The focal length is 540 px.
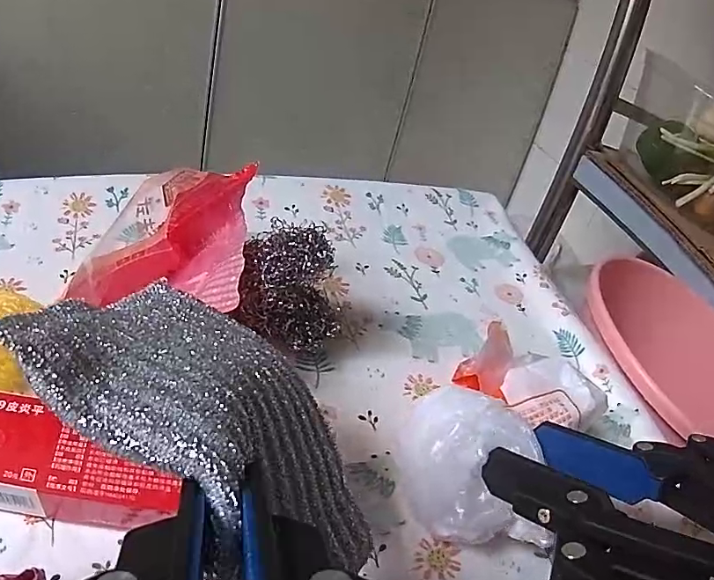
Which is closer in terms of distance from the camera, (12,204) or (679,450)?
(679,450)

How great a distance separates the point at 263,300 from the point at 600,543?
167 millimetres

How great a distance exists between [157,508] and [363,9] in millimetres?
950

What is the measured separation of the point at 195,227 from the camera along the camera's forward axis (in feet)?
0.844

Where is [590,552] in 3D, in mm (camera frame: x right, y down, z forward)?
(65, 64, 121)

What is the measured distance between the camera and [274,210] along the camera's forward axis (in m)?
0.355

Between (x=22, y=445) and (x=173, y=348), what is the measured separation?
2.98 inches

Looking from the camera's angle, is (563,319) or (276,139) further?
(276,139)

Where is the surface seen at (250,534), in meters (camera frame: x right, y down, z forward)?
(-0.017, 0.043, 0.087)

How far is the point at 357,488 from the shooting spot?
0.214 metres

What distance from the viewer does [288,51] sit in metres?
0.903

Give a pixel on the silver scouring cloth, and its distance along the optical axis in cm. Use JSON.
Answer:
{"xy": [176, 400], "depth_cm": 11.9}

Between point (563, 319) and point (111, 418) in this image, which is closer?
point (111, 418)

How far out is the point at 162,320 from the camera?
0.148 metres

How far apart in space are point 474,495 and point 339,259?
18.4cm

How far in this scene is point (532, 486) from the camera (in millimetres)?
165

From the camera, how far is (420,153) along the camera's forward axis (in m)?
1.164

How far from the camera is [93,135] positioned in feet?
2.784
